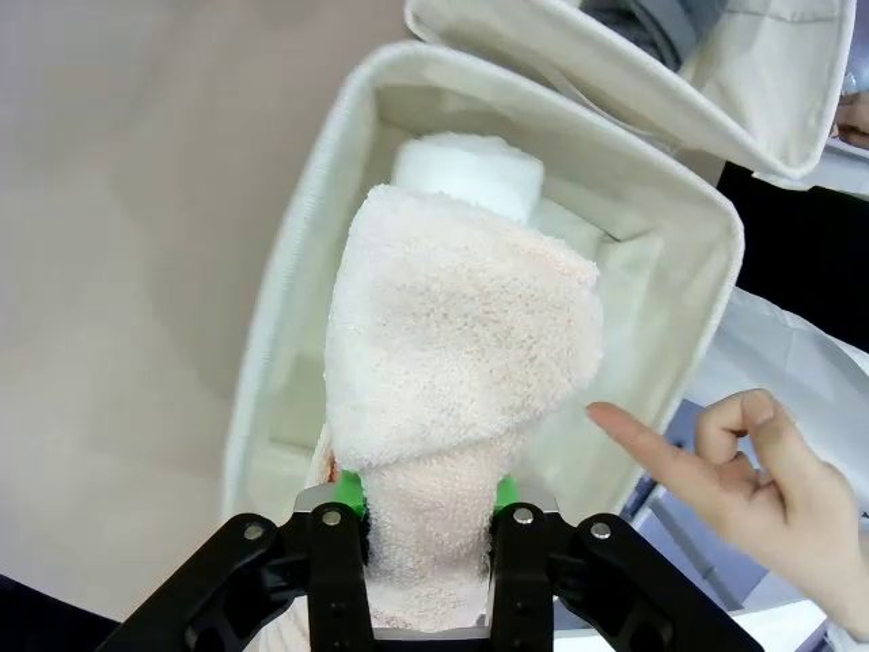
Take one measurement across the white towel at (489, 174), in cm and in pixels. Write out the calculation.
Real size ≈ 7.4 cm
Opposite edges: (401, 148), (540, 189)
Apparent size = sqrt((540 - 401)^2 + (189 - 148)^2) = 145 px
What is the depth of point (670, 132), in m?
0.218
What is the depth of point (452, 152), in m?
0.224
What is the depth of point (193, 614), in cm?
7.5
